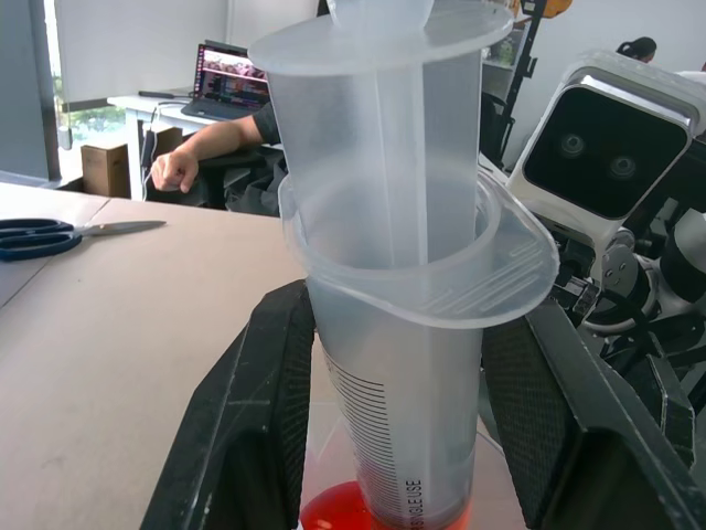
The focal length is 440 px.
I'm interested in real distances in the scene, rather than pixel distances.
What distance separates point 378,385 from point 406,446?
1.6cm

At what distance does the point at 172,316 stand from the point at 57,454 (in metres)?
0.155

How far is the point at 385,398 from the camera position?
0.279 feet

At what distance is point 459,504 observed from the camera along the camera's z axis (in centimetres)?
10.2

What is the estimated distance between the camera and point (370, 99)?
0.065 m

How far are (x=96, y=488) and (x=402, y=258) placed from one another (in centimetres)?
25.1

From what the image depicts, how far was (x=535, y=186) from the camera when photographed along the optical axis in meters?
0.164

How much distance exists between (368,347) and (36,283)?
43.1 cm

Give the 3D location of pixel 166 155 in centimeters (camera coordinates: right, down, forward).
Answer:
(-37.8, -22.5, 87.3)

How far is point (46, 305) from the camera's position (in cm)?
37.0

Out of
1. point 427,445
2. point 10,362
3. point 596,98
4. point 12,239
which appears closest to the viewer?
point 427,445

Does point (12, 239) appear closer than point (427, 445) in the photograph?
No

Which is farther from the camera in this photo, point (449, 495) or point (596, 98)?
point (596, 98)

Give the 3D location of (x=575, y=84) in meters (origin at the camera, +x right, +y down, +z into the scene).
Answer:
(0.070, -0.058, 0.137)

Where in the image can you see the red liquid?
[353,510]

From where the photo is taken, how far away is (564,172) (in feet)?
0.510

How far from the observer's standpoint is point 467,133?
70mm

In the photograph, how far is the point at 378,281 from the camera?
2.83 inches
